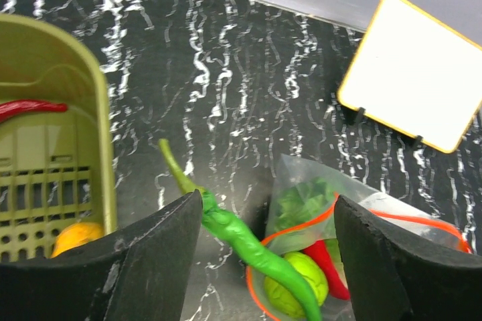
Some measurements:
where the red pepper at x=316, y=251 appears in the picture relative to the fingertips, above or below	Below.
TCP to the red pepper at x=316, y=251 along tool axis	5.2 cm.
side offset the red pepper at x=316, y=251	5.3 cm right.
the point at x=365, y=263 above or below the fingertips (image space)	Below.
